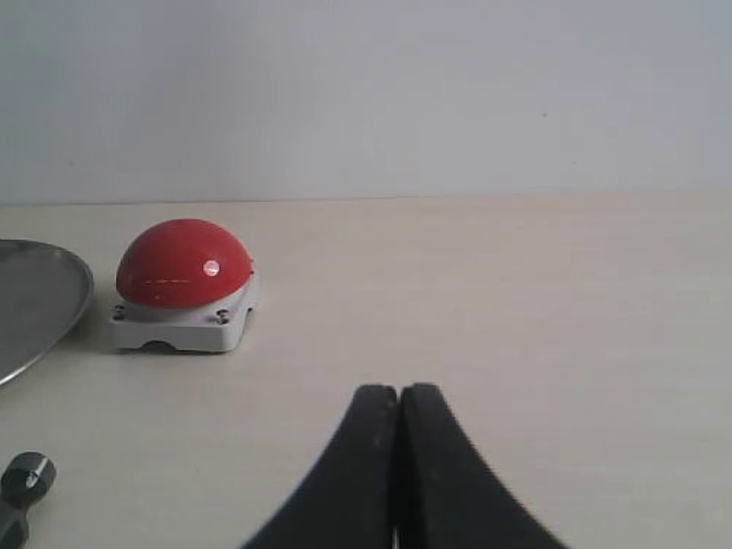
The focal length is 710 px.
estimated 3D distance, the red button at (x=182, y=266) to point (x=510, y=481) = 0.249m
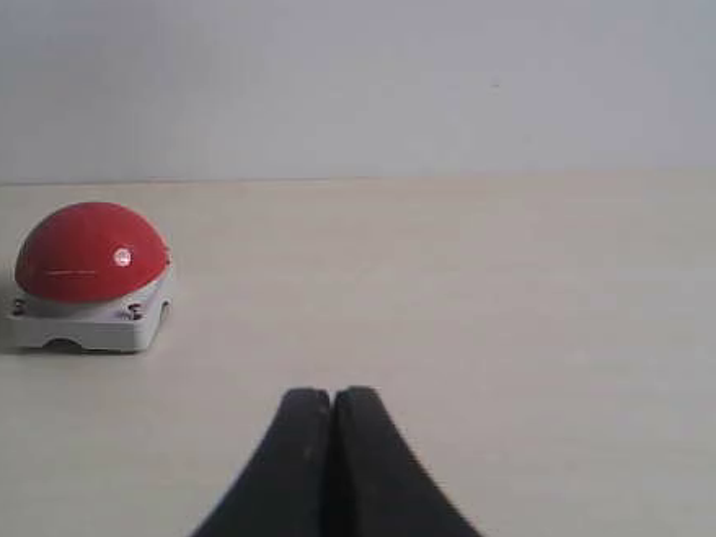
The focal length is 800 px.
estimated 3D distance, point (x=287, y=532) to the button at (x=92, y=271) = 0.416m
